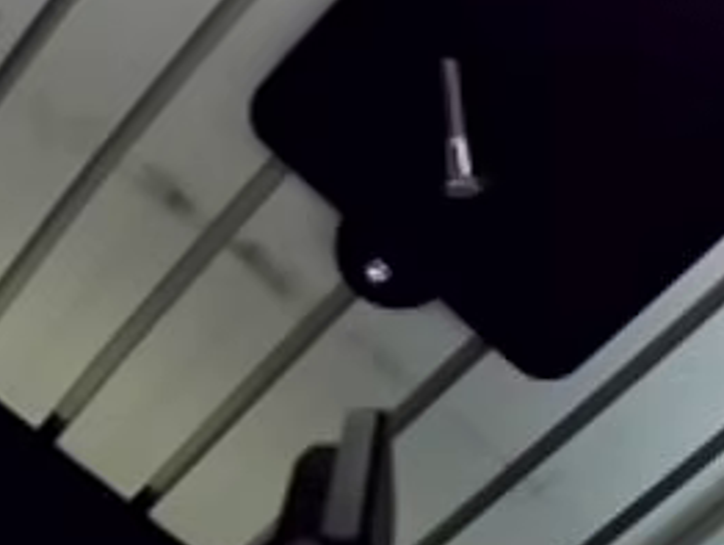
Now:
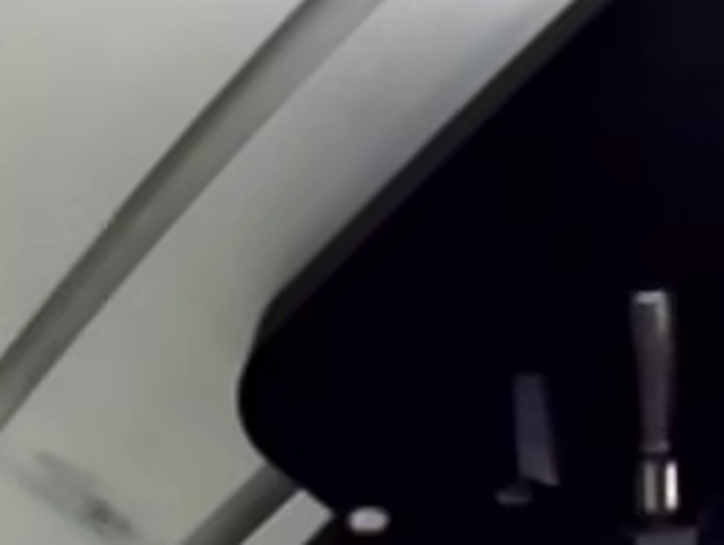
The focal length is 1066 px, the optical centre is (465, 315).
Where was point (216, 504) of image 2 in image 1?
[241, 187]
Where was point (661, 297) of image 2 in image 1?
[452, 61]
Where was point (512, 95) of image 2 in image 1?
out of view
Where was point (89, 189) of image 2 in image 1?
[182, 21]
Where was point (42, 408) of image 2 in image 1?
[150, 137]
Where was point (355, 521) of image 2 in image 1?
on the gripper
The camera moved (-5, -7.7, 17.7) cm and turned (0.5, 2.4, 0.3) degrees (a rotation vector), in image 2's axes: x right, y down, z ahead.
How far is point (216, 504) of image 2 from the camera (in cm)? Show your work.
Same point in image 1: (241, 187)
Lens distortion: too large to triangulate
Depth ≈ 19.6 cm
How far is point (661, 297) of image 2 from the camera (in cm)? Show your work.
Same point in image 1: (452, 61)
Lens distortion: small
Without the rotation = (452, 61) rotated by (-0.5, -2.4, -0.3) degrees = (406, 71)
Shift in x = 406 − 661 = -255 px
Pixels from centre = 406 − 465 = -59 px
Depth = (focal length × move right − pixels from centre × move ahead) / shift = (1066 × (-5) − (-59) × 17.7) / (-255) = (-5330 − (-1044.3)) / (-255) = -4285.7 / (-255) = 16.8 cm
